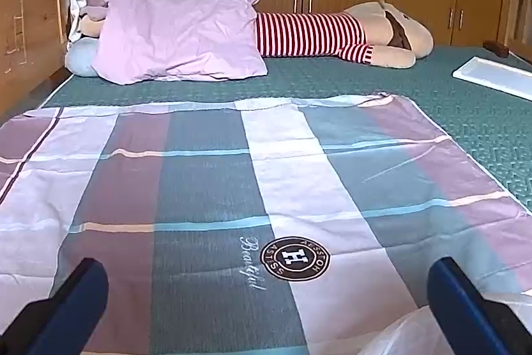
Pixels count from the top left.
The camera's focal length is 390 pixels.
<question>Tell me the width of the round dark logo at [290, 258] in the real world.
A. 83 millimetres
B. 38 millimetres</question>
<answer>A. 83 millimetres</answer>
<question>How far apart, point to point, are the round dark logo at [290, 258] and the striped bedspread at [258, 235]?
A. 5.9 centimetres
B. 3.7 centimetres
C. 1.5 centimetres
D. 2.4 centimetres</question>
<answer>A. 5.9 centimetres</answer>
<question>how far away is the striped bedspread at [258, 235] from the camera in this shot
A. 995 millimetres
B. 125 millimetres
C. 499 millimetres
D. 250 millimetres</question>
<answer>C. 499 millimetres</answer>
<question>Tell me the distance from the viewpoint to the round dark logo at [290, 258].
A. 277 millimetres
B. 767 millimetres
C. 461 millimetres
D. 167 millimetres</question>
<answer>C. 461 millimetres</answer>
